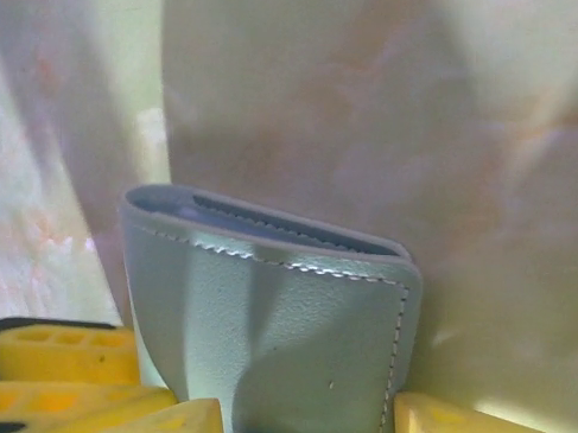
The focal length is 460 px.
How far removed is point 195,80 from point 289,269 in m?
0.05

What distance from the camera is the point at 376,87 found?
81 millimetres

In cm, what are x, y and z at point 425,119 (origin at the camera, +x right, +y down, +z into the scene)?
(2.3, -1.6, 7.7)

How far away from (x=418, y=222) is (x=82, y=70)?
0.350 feet

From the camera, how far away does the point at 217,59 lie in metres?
0.10

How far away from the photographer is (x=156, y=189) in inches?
4.47

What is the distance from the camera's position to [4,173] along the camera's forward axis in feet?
0.63

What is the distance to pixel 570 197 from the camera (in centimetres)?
6.7

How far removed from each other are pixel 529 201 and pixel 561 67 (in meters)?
0.02

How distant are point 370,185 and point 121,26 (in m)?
0.08

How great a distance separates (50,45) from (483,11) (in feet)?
0.42

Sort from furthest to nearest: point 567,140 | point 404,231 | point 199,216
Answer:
point 199,216, point 404,231, point 567,140

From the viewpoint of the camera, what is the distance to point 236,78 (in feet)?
0.33

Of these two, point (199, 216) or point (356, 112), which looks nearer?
point (356, 112)

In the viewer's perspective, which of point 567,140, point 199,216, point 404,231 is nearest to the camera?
point 567,140

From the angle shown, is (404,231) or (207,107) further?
(207,107)

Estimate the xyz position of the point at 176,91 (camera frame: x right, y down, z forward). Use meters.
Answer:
(-0.027, -0.030, 0.113)

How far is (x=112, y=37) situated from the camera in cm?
12.3

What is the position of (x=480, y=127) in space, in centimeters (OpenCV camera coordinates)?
(3.0, -1.4, 7.2)

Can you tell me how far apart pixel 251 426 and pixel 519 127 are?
78mm

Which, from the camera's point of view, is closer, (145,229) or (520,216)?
(520,216)

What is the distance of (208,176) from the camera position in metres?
0.11

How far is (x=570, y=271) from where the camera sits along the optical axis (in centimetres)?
6.9
